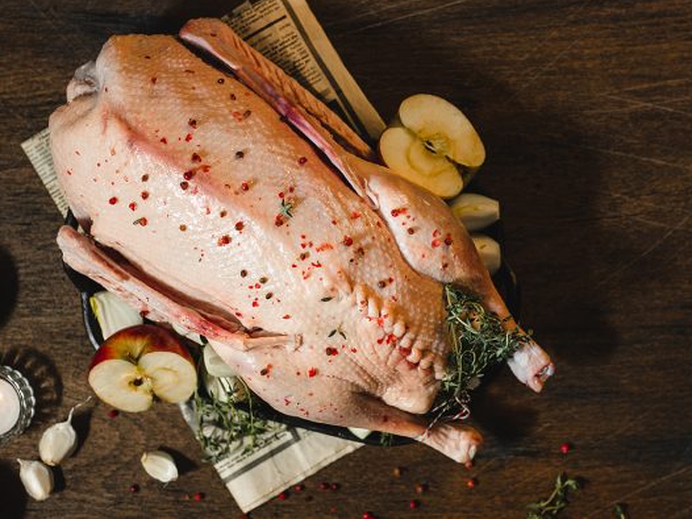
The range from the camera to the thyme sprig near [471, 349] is 731 mm.
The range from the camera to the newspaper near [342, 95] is 837 mm.
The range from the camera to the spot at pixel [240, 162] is 705 mm.
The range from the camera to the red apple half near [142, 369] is 787 mm.
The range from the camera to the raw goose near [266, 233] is 700 mm.
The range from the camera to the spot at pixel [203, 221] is 704 mm.
